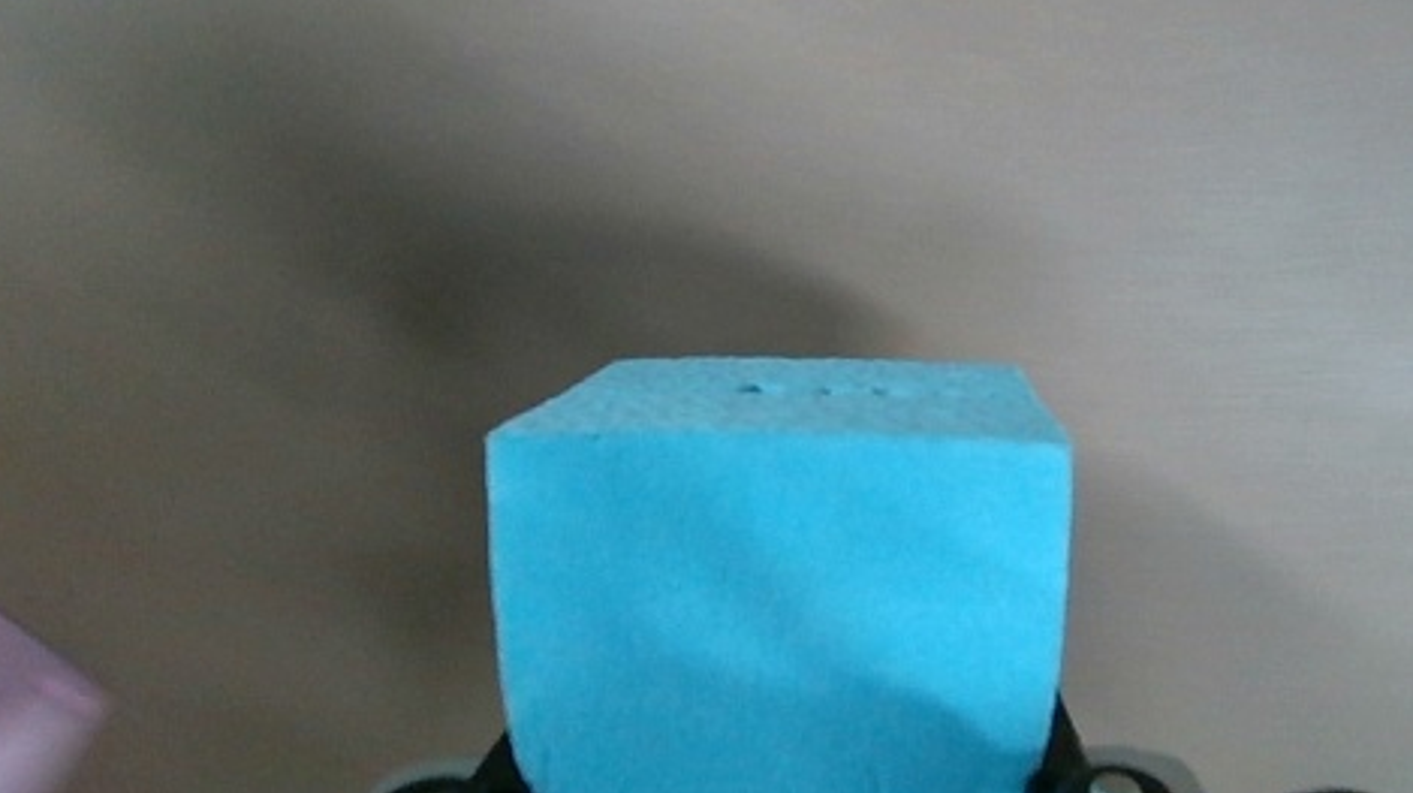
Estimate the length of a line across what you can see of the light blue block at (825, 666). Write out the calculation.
Actual span ≈ 5.6 cm
Edge pixels: (501, 666), (1058, 666)
Apparent span = 1058 − 501 = 557 px
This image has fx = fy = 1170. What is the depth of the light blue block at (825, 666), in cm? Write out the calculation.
Depth = focal length × actual span ÷ apparent span = 1170 × 5.6 ÷ 557 = 11.8 cm
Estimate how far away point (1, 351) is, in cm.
24.5
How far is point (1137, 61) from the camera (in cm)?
22.5
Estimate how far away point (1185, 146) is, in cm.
22.4
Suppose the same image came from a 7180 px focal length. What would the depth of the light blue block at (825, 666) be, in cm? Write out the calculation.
Depth = focal length × actual span ÷ apparent span = 7180 × 5.6 ÷ 557 = 72.2 cm
